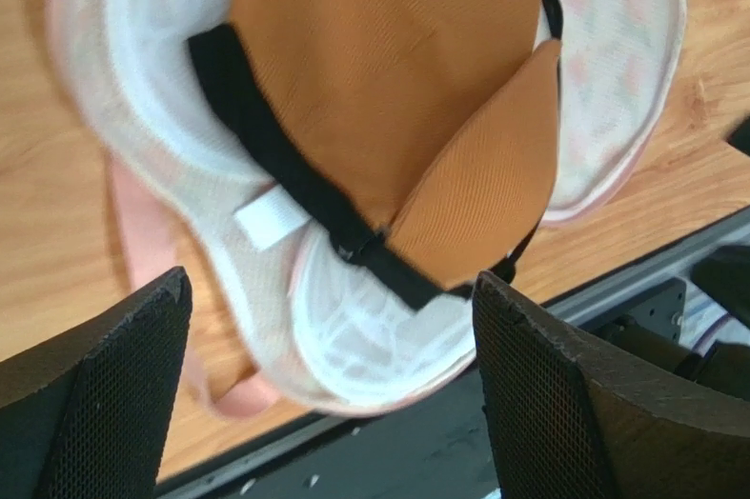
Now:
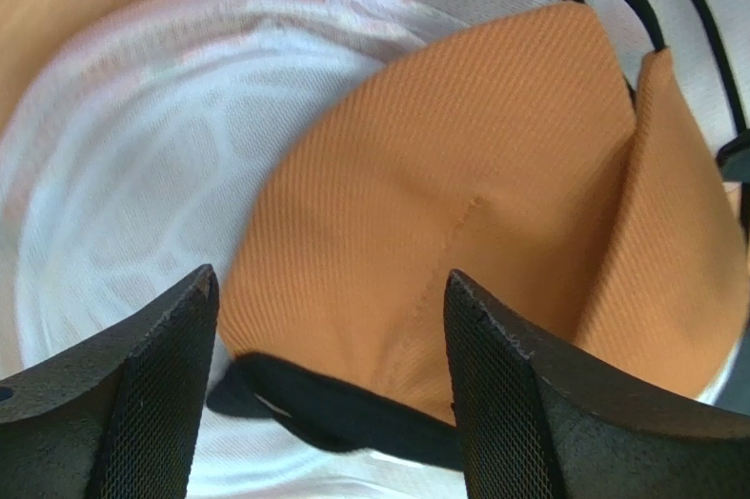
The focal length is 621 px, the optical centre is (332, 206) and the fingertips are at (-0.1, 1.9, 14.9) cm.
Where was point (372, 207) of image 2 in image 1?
out of view
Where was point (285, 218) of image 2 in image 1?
out of view
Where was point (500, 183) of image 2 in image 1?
[450, 31]
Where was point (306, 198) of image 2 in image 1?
out of view
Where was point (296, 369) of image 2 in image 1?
[251, 71]
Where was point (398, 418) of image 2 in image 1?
[296, 159]
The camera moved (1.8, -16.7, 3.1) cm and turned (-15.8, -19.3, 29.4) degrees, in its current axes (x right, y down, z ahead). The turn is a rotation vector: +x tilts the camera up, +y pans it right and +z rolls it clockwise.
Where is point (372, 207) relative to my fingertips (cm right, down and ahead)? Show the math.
Same point in image 1: out of view, so can't triangulate
Depth ≈ 18.5 cm
Right of the camera = (x − centre x) × depth ÷ focal length = (372 − 332) × 18.5 ÷ 621 = 1.2 cm
Down from the camera = (y − centre y) × depth ÷ focal length = (207 − 206) × 18.5 ÷ 621 = 0.0 cm
From the fingertips = (right, down, depth) − fingertips = (1.2, 0.0, 18.5) − (-0.1, 1.9, 14.9) = (1.3, -1.9, 3.6) cm
Would closing now pinch that exact spot? no
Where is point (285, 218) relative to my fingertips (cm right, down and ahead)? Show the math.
Same point in image 1: out of view, so can't triangulate
Depth ≈ 18.3 cm
Right of the camera = (x − centre x) × depth ÷ focal length = (285 − 332) × 18.3 ÷ 621 = -1.4 cm
Down from the camera = (y − centre y) × depth ÷ focal length = (218 − 206) × 18.3 ÷ 621 = 0.4 cm
From the fingertips = (right, down, depth) − fingertips = (-1.4, 0.4, 18.3) − (-0.1, 1.9, 14.9) = (-1.3, -1.5, 3.4) cm
Would closing now pinch that exact spot? no
